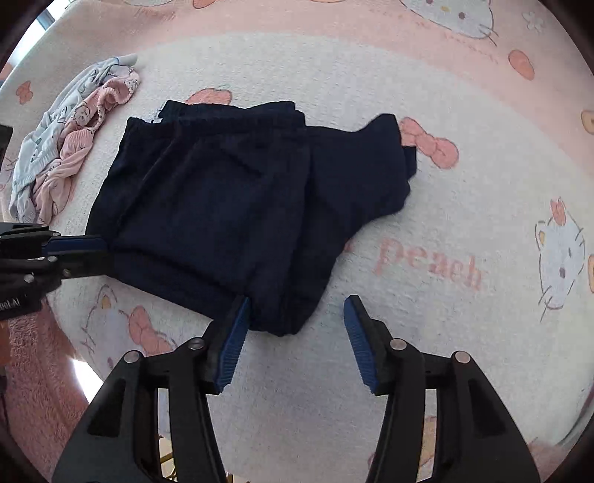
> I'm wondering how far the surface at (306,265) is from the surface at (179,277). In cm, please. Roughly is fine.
8
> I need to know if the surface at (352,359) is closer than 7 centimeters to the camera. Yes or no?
No.
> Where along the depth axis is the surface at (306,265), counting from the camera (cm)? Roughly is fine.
12
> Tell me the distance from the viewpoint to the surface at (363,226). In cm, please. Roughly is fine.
12
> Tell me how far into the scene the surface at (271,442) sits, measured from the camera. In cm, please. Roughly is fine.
10
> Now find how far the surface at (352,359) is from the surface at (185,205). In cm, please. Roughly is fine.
13
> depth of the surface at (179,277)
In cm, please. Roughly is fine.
12
